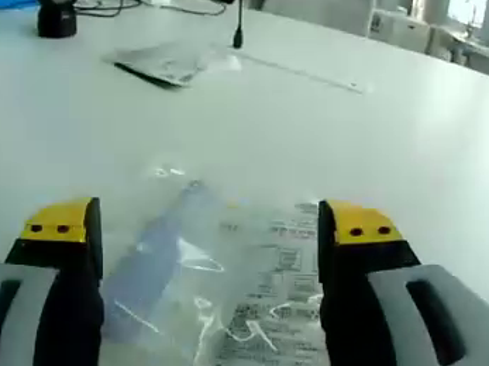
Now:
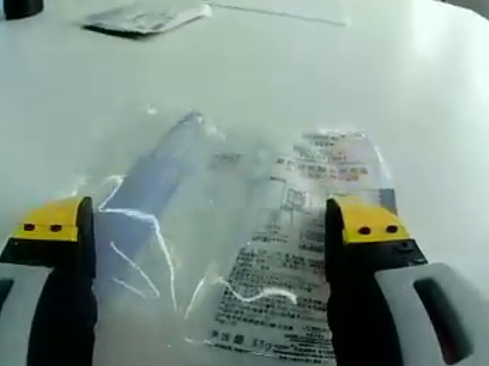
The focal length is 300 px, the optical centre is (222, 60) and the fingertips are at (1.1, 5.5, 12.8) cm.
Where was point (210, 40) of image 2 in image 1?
[235, 98]
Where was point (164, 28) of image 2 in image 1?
[192, 81]
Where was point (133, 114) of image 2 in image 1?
[148, 170]
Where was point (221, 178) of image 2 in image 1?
[224, 247]
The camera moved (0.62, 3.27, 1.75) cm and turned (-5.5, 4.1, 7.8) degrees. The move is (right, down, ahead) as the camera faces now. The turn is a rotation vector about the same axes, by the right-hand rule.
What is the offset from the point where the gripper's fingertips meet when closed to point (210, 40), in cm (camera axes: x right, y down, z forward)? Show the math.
In image 1: (235, 98)
Lens distortion: small
Corrected for the turn = (235, 98) rotated by (5.5, -4.1, -7.8) degrees = (217, 68)
Disparity in y = 68 - 40 = 28 px
Pixels from centre = 68 - 60 = 8 px
Depth = (focal length · move down - pixels from centre · move ahead) / disparity = (300 · 3.27 - 8 · 1.75) / 28 = (981 - 14) / 28 = 967 / 28 = 34.5 cm
Right of the camera = (x - centre x) · depth / focal length = (210 - 222) · 34.5 / 300 = -1.4 cm
Down from the camera = (y - centre y) · depth / focal length = (40 - 60) · 34.5 / 300 = -2.3 cm
Offset = (right, down, depth) - fingertips = (-1.4, -2.3, 34.5) - (1.1, 5.5, 12.8) = (-2.5, -7.8, 21.7) cm
Between the fingers? no
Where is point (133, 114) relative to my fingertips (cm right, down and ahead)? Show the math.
In image 1: (148, 170)
Lens distortion: too large to triangulate
Depth by eye ≈ 19.7 cm
Right of the camera ≈ -6.1 cm
Down from the camera ≈ 3.7 cm
Offset = (right, down, depth) - fingertips = (-6.1, 3.7, 19.7) - (1.1, 5.5, 12.8) = (-7.2, -1.8, 6.9) cm
Between the fingers? no
